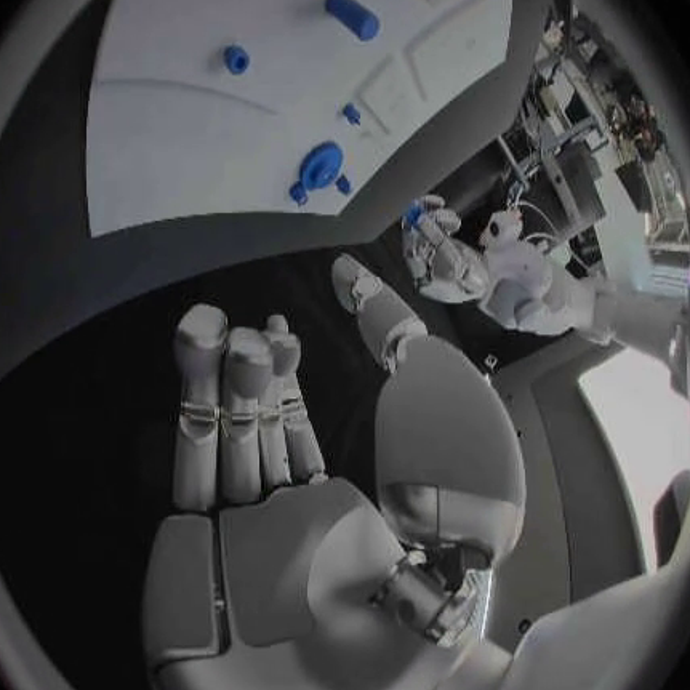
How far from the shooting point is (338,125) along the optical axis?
0.197m

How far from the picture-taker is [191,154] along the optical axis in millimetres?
119

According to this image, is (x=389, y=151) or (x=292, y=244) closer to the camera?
(x=389, y=151)

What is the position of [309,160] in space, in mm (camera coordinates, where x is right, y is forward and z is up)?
(-37, 213, 170)

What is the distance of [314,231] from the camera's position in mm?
433

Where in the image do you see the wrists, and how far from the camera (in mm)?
(320, 164), 222 mm

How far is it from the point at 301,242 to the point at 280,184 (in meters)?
0.210

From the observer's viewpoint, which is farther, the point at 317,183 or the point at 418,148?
the point at 418,148

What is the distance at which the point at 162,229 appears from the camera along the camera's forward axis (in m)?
0.156

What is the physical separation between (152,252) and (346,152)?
0.849 ft

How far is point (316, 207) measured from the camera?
0.333m

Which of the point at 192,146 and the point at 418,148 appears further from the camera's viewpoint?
the point at 418,148

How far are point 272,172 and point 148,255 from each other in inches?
6.17

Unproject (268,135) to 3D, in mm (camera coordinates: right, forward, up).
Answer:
(-67, 157, 157)

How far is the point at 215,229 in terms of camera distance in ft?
0.723

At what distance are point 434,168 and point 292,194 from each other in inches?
17.79

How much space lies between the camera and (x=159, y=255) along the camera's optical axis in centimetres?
17.8

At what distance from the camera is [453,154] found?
455mm
